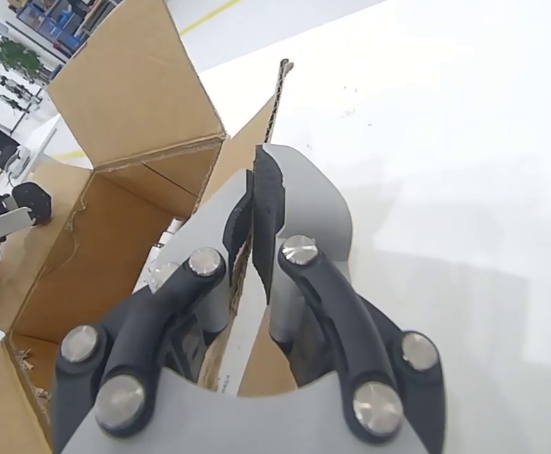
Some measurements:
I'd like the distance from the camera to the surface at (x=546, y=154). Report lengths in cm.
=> around 25.2 centimeters
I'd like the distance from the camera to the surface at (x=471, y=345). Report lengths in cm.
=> around 24.6 centimeters
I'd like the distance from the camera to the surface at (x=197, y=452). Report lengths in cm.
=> around 5.9 centimeters
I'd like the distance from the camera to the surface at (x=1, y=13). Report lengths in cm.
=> around 396.3 centimeters
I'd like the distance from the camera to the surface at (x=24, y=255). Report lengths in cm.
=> around 42.3 centimeters
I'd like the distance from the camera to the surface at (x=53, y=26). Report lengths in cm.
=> around 440.8 centimeters
